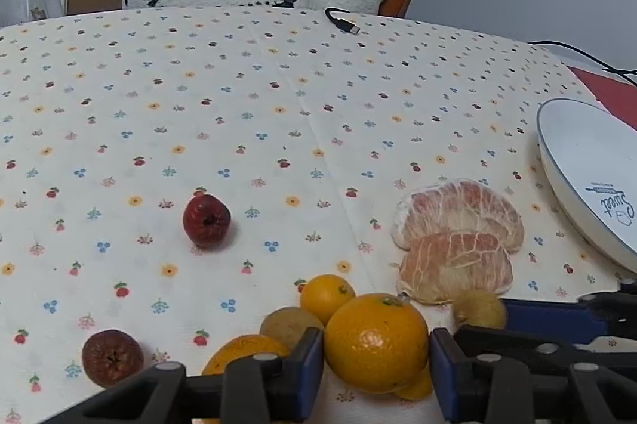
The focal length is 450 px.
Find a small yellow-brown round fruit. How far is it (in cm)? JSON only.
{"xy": [477, 307], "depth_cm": 19.2}
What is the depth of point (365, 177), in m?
0.280
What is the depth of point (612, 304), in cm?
17.6
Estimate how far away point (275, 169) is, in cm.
26.3
